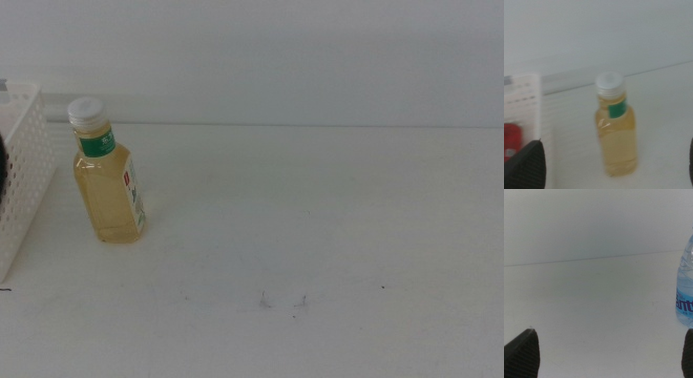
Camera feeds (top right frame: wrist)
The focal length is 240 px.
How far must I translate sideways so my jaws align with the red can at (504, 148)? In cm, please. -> Left by 20.1 cm
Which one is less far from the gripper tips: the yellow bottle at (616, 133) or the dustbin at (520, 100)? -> The yellow bottle
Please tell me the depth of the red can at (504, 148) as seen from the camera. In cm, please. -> About 44.9 cm
